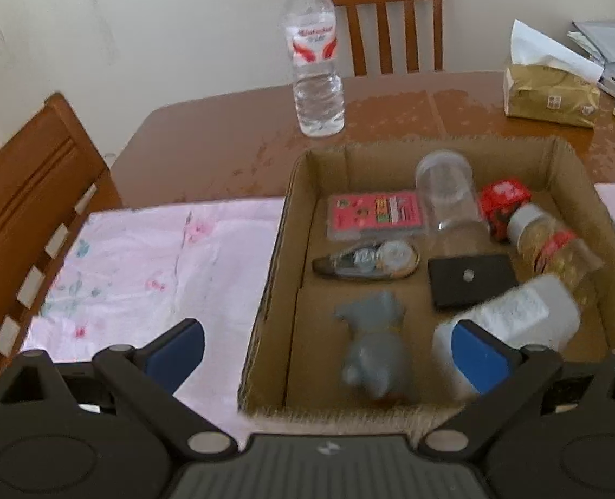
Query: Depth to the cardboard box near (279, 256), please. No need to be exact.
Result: 28 centimeters
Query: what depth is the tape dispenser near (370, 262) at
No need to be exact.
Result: 32 centimeters
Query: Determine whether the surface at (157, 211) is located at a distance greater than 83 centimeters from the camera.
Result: No
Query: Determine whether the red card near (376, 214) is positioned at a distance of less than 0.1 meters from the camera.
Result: No
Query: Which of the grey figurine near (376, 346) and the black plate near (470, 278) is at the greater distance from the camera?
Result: The black plate
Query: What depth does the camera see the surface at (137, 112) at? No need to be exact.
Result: 139 centimeters
